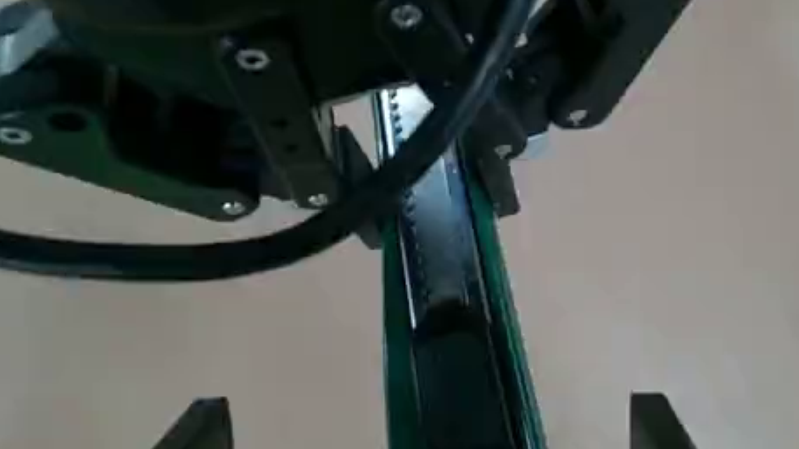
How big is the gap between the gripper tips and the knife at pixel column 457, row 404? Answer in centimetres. It measures 1.6 cm.
